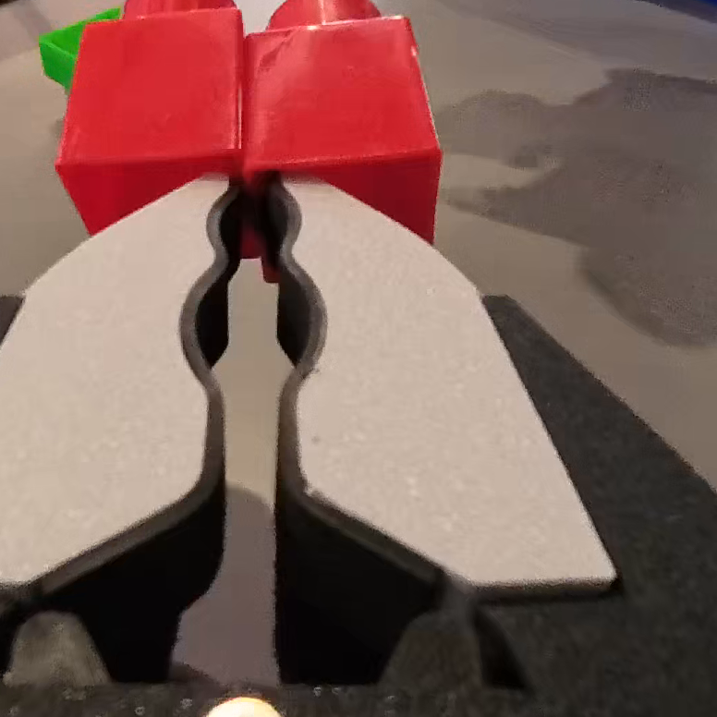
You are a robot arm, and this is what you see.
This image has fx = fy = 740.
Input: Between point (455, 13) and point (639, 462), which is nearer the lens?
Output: point (639, 462)
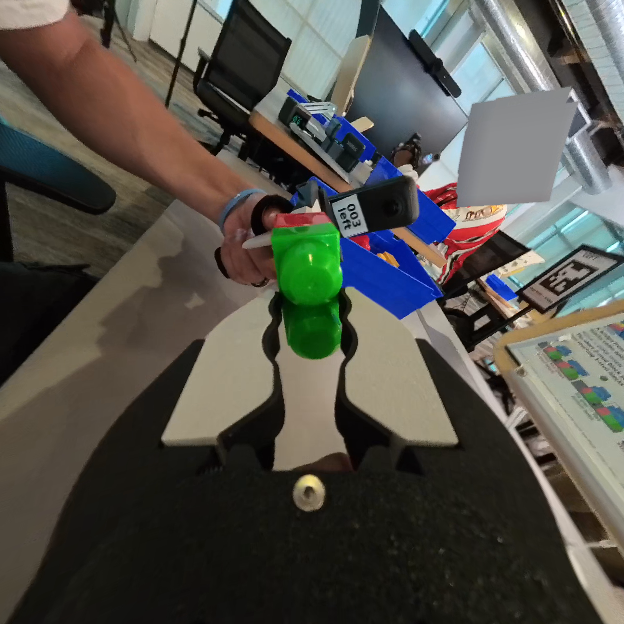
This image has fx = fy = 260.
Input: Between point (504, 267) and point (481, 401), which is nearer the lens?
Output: point (481, 401)
